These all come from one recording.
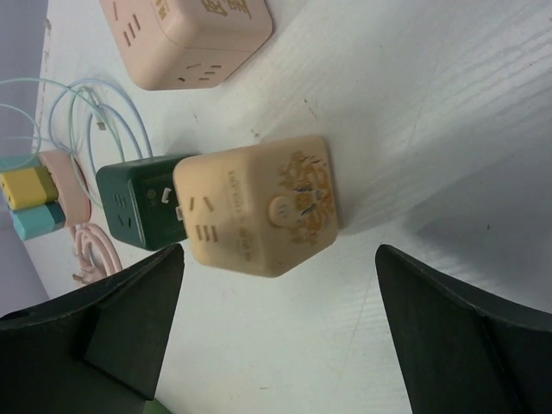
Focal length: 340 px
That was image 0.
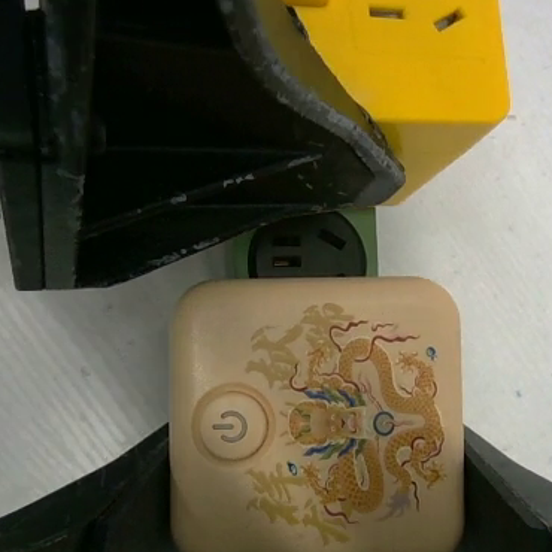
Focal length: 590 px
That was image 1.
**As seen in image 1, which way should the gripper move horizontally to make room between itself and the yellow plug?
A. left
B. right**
A. left

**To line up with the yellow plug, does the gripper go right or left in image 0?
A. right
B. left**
B. left

